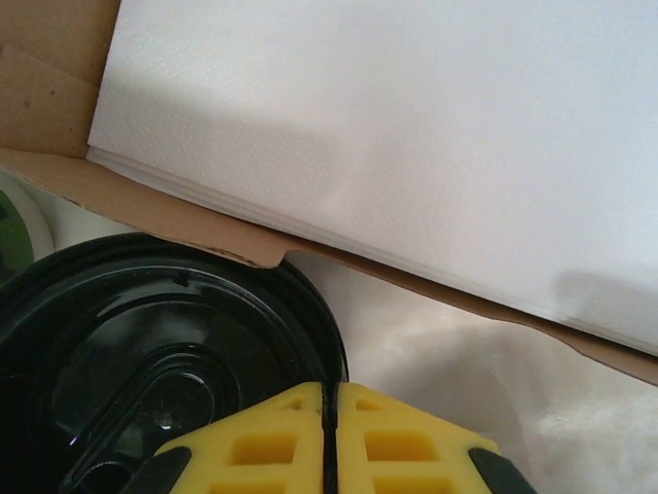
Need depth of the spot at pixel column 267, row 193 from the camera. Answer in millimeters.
106mm
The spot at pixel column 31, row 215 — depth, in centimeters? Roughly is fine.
13cm
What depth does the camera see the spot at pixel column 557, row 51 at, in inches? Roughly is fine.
4in
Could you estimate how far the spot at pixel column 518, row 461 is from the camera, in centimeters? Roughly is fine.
15cm
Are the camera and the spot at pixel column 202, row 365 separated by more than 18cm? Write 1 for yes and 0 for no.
0
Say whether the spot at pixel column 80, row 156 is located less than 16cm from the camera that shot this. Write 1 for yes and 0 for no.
1
